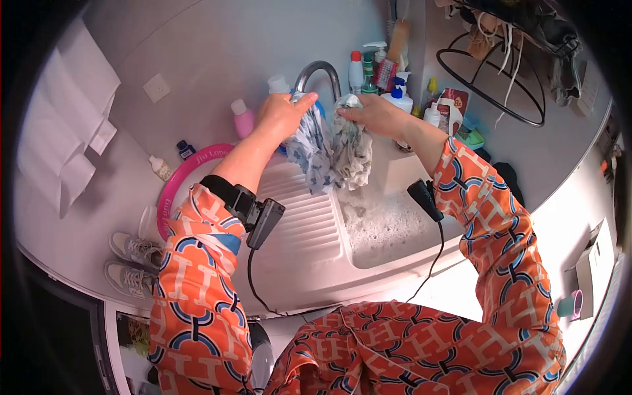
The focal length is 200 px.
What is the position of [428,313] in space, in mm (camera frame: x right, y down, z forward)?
(147, 153, 218)

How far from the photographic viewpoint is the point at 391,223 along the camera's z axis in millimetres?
601

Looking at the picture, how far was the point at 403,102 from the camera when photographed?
1.583 ft

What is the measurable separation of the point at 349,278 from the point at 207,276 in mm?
339

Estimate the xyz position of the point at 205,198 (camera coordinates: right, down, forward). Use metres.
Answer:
(-0.119, -0.004, 0.184)

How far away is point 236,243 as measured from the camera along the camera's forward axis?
0.713ft

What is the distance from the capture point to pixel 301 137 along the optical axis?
32.6 centimetres

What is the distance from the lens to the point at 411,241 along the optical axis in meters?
0.56

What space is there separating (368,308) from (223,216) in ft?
0.94

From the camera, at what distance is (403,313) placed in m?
0.26

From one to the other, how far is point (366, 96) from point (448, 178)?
17.2 centimetres

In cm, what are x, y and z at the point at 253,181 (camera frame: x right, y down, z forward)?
(-8.0, -2.5, 22.9)

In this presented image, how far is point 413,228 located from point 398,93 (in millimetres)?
400

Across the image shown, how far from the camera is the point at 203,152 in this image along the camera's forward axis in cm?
62.8

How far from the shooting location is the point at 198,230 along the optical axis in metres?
0.17

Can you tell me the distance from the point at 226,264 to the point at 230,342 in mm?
83

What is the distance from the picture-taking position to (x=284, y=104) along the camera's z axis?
258 millimetres
